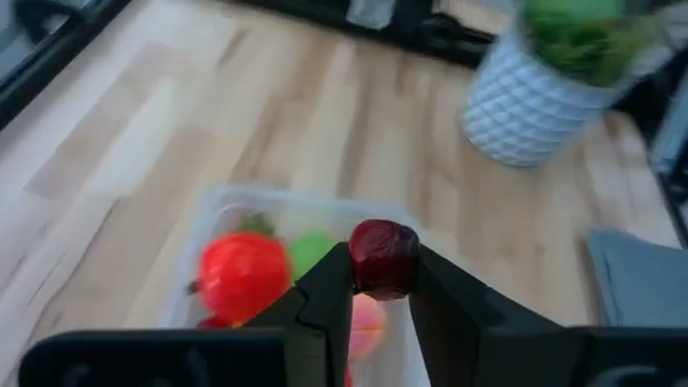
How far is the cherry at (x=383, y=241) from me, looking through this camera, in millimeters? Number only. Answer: 97
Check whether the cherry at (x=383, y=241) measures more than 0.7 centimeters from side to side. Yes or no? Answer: yes
